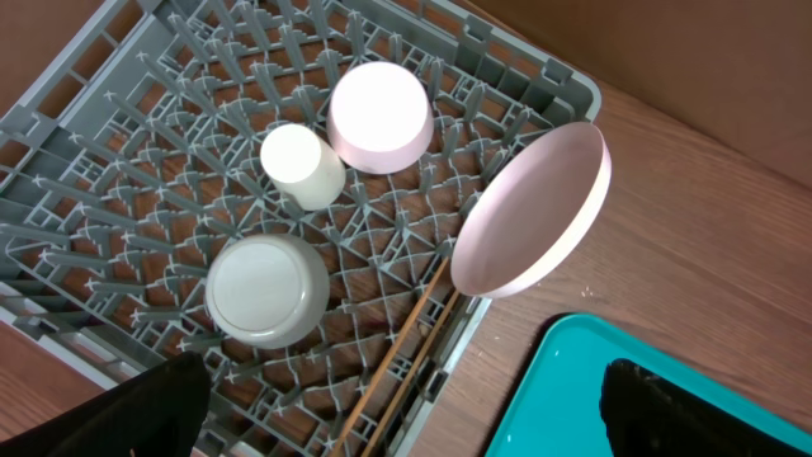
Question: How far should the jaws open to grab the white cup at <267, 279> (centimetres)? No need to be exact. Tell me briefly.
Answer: To fit around the white cup at <267, 279>, the fingers should spread 11 centimetres.

